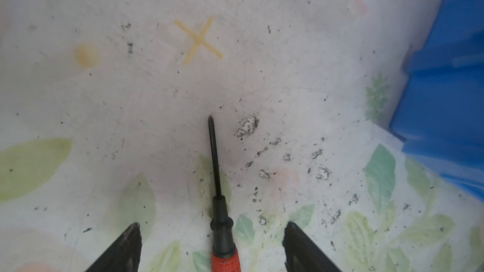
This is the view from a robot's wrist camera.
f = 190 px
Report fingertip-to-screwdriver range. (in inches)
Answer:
1.4 in
